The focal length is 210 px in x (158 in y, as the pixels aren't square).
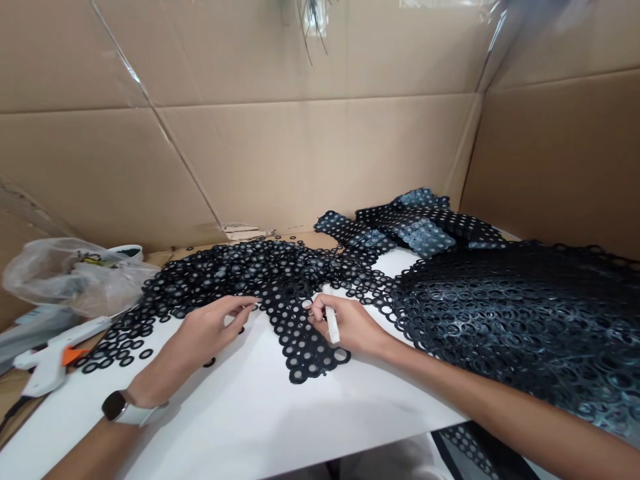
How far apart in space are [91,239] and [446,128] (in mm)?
987

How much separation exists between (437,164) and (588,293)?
0.505m

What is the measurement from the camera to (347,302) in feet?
1.062

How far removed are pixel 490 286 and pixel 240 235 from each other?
0.679 meters

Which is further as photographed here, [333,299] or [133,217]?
[133,217]

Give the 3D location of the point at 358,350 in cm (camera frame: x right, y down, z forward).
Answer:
(5.1, 19.0, 28.0)

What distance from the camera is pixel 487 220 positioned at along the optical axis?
2.379 feet

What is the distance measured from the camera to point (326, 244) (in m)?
0.621

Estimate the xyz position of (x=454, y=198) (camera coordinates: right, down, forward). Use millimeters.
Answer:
(461, -187, 702)

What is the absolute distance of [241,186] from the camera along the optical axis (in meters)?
0.571

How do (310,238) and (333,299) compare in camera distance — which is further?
(310,238)

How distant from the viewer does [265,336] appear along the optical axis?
0.382 metres

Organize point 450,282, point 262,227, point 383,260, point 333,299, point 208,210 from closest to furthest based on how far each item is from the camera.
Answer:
point 333,299
point 450,282
point 383,260
point 208,210
point 262,227

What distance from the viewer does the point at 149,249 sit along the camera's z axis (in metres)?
0.647

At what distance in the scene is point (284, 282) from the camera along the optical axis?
430 mm

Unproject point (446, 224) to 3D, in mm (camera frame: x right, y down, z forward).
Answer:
(311, -49, 509)

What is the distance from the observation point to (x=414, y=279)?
1.500 ft

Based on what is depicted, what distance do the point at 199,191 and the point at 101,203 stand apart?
204mm

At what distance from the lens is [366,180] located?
61.4 centimetres

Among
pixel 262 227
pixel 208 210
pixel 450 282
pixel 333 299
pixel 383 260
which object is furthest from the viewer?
pixel 262 227

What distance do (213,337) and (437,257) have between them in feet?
1.679

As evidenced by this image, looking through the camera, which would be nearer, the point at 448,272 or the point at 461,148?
the point at 448,272

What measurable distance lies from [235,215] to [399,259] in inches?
19.16
